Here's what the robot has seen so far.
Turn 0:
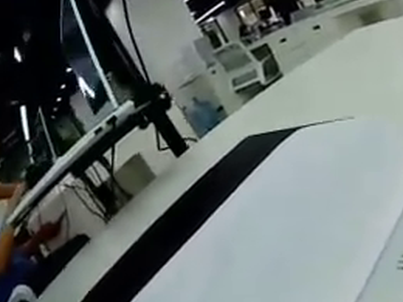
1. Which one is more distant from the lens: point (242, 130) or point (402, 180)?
point (242, 130)
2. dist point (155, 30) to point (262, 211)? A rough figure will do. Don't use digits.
one hundred eighty-eight inches
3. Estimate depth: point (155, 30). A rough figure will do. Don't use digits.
one hundred eighty-one inches
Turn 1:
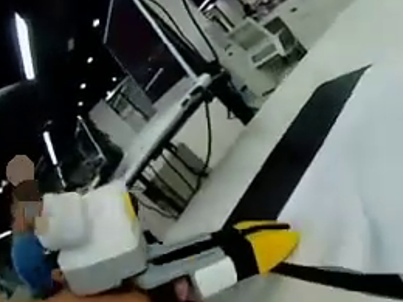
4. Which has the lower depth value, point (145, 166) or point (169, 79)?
point (145, 166)
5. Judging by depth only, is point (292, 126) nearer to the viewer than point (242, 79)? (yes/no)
yes
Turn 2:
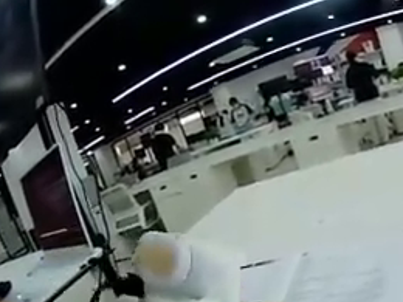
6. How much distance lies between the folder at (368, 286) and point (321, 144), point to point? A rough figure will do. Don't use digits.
eighty-seven inches
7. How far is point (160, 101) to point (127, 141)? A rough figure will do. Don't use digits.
thirty-eight inches
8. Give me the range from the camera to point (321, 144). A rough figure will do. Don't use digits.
ninety-five inches
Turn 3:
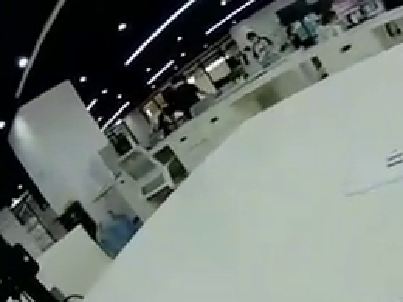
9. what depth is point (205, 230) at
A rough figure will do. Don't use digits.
fourteen inches
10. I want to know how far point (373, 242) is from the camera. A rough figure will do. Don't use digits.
six inches
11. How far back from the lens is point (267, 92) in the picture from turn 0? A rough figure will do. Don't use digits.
twenty-seven inches
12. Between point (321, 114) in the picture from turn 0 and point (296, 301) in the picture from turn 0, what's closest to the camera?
point (296, 301) in the picture from turn 0
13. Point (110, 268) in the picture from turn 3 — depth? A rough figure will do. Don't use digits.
twenty inches
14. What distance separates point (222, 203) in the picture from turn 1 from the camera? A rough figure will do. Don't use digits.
eighteen inches
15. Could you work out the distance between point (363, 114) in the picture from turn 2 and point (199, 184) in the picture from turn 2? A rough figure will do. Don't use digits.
sixty-one inches
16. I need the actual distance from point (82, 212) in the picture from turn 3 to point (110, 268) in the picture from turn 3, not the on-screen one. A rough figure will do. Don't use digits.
one hundred sixty-four inches
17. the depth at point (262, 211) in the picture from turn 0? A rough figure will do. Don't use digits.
ten inches
